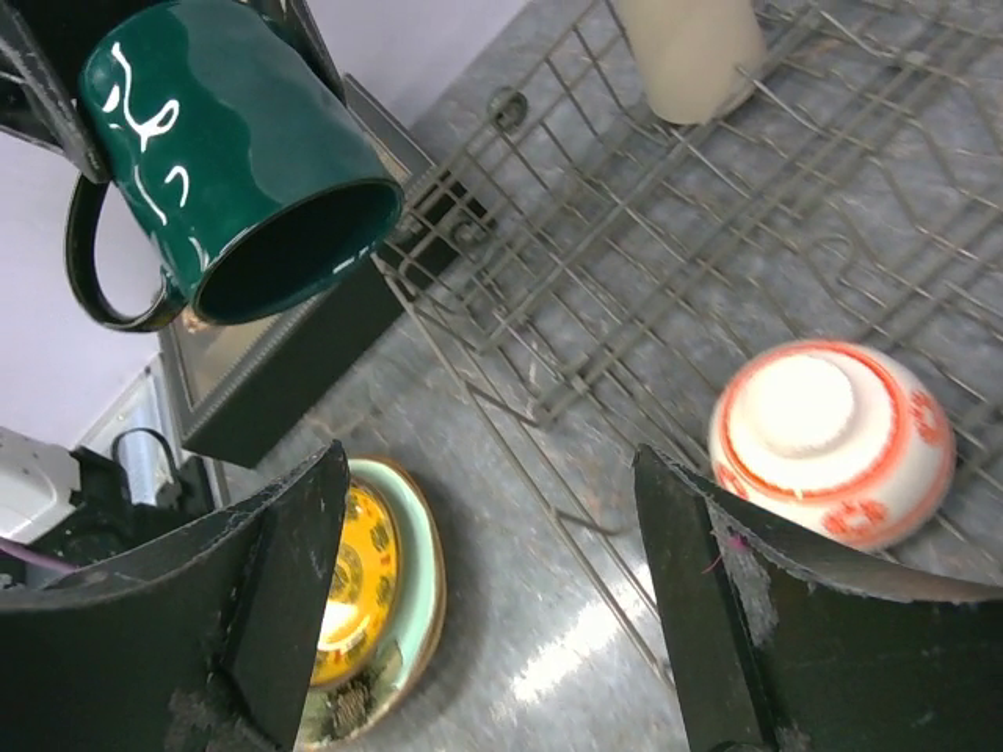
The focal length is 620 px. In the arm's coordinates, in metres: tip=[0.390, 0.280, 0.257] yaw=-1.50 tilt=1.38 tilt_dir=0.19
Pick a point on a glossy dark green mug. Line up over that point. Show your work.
Glossy dark green mug: at (259, 191)
Going straight down, the gripper lands at: (717, 593)
Offset right in the image ≈ -0.061 m
Offset up in the image ≈ 0.087 m
Image right, in the arm's axes = (cos(yaw), sin(yaw)) = (cos(-1.50), sin(-1.50)) = (0.071, -0.997)
Image up, in the arm's axes = (-sin(yaw), cos(yaw)) = (0.997, 0.071)
Move = offset right × image right + offset up × image up = -0.061 × (0.071, -0.997) + 0.087 × (0.997, 0.071) = (0.082, 0.067) m
Goal = tip + move = (0.390, 0.280) + (0.082, 0.067) = (0.472, 0.347) m
Length of the move = √(0.082² + 0.067²) = 0.106 m
Already lined up (within 0.02 m)? 0.106 ≥ 0.02, so no
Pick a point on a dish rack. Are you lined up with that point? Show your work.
Dish rack: at (643, 251)
Going straight down, the gripper lands at: (717, 593)
Offset right in the image ≈ -0.012 m
Offset up in the image ≈ 0.237 m
Image right, in the arm's axes = (cos(yaw), sin(yaw)) = (cos(-1.50), sin(-1.50)) = (0.071, -0.997)
Image up, in the arm's axes = (-sin(yaw), cos(yaw)) = (0.997, 0.071)
Move = offset right × image right + offset up × image up = -0.012 × (0.071, -0.997) + 0.237 × (0.997, 0.071) = (0.235, 0.029) m
Goal = tip + move = (0.390, 0.280) + (0.235, 0.029) = (0.625, 0.309) m
Length of the move = √(0.235² + 0.029²) = 0.237 m
Lined up (within 0.02 m)? 0.237 ≥ 0.02, so no
